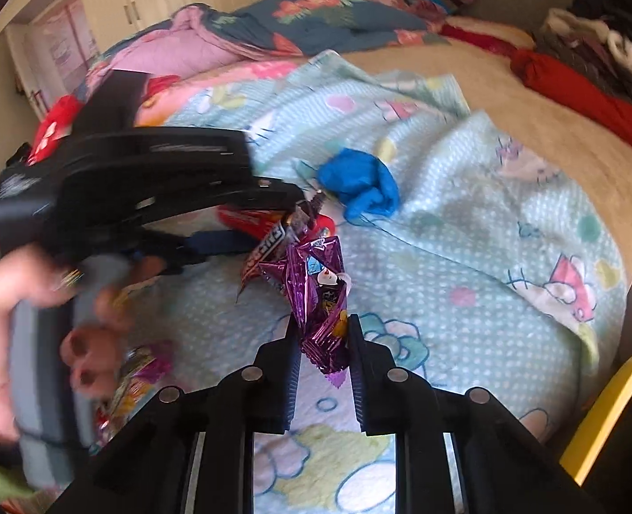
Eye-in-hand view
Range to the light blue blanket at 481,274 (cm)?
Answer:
14.8 centimetres
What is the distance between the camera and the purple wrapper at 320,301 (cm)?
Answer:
11.1 centimetres
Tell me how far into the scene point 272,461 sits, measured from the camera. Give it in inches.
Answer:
4.1 inches
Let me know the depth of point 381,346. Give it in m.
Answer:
0.094 metres
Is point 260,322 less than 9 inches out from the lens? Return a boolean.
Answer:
true
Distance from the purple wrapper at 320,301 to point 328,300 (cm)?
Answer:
0.4 centimetres
